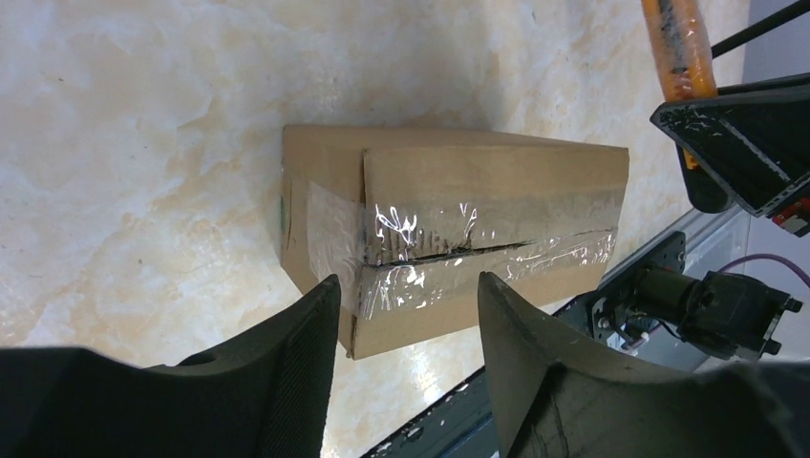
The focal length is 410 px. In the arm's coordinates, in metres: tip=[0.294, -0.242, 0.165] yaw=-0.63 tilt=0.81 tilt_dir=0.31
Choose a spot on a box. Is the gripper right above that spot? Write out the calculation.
Box: pixel (420, 207)
Spot straight below the gripper: (377, 261)
Error right in the picture ~ 0.020 m
Error up in the picture ~ 0.021 m
Picture right, in the arm's axes = (cos(yaw), sin(yaw)) = (cos(-0.63), sin(-0.63)) = (0.808, -0.589)
Picture up, in the arm's axes = (-sin(yaw), cos(yaw)) = (0.589, 0.808)
Move = error right * picture right + error up * picture up = 0.020 * (0.808, -0.589) + 0.021 * (0.589, 0.808) = (0.029, 0.005) m
Goal = tip + move = (0.294, -0.242) + (0.029, 0.005) = (0.323, -0.237) m
Length of the move = sqrt(0.029**2 + 0.005**2) = 0.029 m
Lined up (within 0.02 m)? 0.029 >= 0.02, so no
